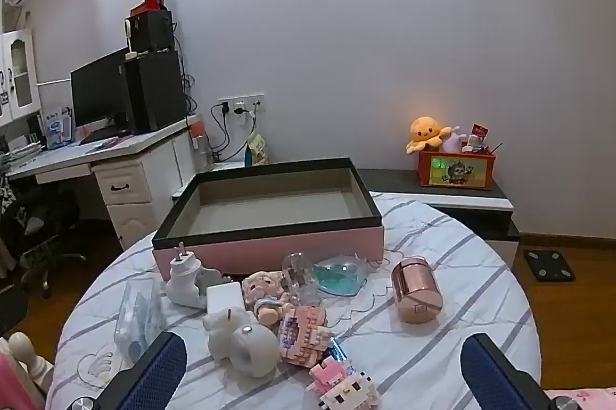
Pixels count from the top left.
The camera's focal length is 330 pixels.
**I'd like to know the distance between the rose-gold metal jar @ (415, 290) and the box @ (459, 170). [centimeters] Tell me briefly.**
Best guess: 116.4 cm.

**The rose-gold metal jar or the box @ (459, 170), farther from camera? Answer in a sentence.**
The box is more distant.

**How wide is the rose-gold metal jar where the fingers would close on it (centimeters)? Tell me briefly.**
Somewhere near 4.2 cm.

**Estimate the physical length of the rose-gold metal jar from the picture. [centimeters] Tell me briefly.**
around 6.6 cm

